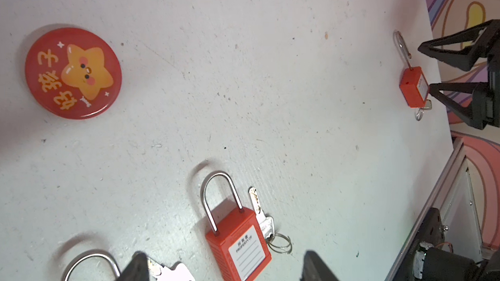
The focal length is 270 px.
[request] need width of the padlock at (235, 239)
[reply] 41 mm
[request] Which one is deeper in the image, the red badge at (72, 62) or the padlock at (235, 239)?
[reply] The padlock
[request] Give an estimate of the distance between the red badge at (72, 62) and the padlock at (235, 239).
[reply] 156 mm
